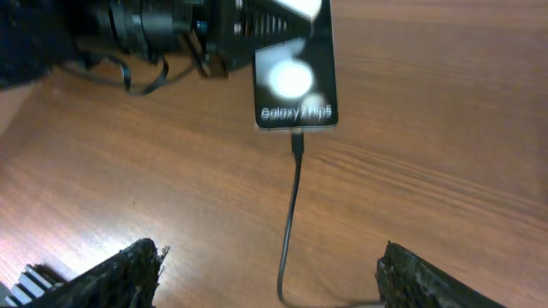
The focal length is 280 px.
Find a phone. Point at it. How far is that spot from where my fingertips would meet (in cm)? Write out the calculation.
Where the fingertips would meet: pixel (271, 255), depth ~ 9.5 cm
Phone: pixel (294, 64), depth ~ 24.8 cm
Ahead = object depth - fingertip depth = 24.8 - 9.5 = 15.3 cm
Right of the fingertips ~ 2.0 cm
Down from the fingertips ~ -11.4 cm
Total distance = sqrt(ahead**2 + right**2 + down**2) = sqrt(15.3**2 + 2.0**2 + (-11.4)**2) = 19.2 cm
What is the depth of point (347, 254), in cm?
34.8
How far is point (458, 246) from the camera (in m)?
0.316
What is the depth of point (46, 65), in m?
0.192
